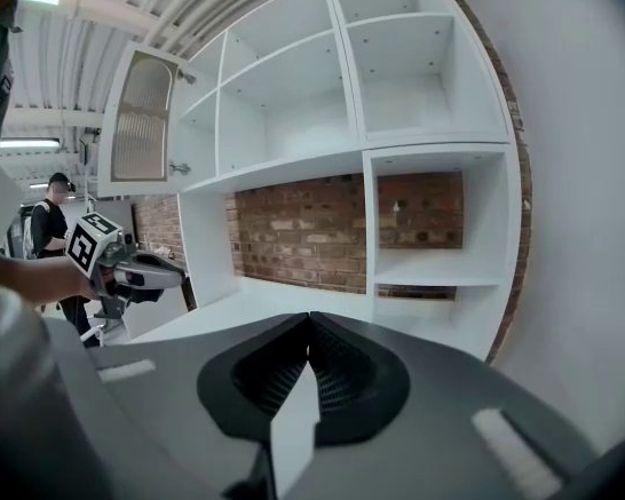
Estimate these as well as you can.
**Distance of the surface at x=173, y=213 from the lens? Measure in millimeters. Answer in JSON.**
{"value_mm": 1160}

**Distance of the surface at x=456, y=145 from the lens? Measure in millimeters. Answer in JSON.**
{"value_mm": 212}

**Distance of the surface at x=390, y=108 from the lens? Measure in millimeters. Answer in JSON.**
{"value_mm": 409}

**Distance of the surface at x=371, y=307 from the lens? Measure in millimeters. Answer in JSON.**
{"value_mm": 356}

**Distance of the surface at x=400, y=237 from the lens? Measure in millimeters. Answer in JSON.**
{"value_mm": 577}

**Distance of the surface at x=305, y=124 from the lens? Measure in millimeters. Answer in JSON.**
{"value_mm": 532}

